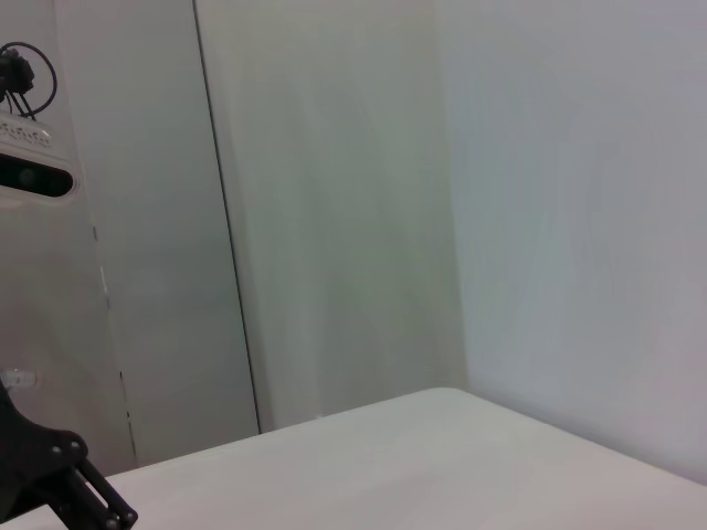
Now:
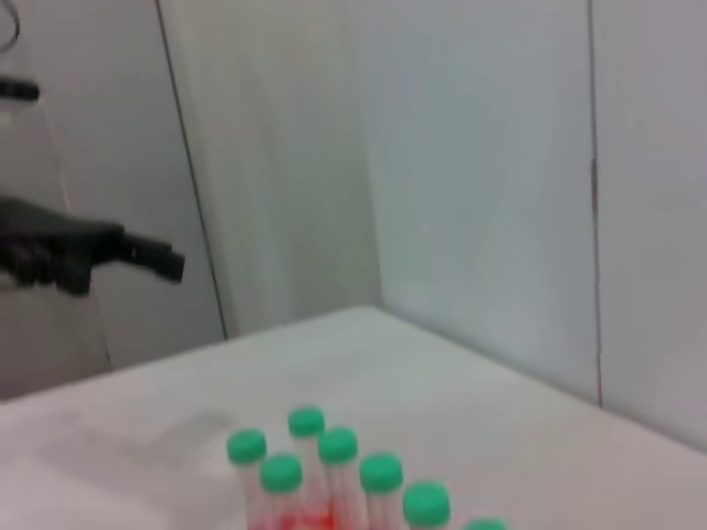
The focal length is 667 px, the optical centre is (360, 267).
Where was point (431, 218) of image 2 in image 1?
[543, 271]
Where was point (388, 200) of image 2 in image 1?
[481, 251]
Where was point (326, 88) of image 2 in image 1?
[392, 136]
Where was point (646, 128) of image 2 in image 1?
out of view
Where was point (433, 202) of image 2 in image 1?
[547, 251]
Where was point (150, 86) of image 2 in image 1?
[193, 147]
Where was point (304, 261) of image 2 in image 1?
[356, 331]
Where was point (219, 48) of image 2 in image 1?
[269, 103]
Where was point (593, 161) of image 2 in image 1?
out of view
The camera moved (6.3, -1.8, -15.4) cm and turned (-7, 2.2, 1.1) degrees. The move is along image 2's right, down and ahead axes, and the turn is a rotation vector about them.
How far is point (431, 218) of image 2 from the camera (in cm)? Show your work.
In image 1: (543, 271)
Lens distortion: small
Corrected for the turn = (543, 271) rotated by (7, -2.2, -1.1) degrees = (516, 186)
Parallax in x = 516 − 431 = 85 px
Pixels from centre = 516 − 360 = 156 px
Depth = (focal length × move right − pixels from centre × move ahead) ÷ parallax = (667 × 6.3 − 156 × (-15.4)) ÷ 85 = (4202.1 − (-2402.4)) ÷ 85 = 6604.5 ÷ 85 = 77.7 cm
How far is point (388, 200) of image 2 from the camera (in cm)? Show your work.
In image 1: (481, 251)
Lens distortion: small
Corrected for the turn = (481, 251) rotated by (7, -2.2, -1.1) degrees = (455, 167)
Parallax in x = 455 − 388 = 67 px
Pixels from centre = 455 − 360 = 95 px
Depth = (focal length × move right − pixels from centre × move ahead) ÷ parallax = (667 × 6.3 − 95 × (-15.4)) ÷ 67 = (4202.1 − (-1463)) ÷ 67 = 5665.1 ÷ 67 = 84.6 cm
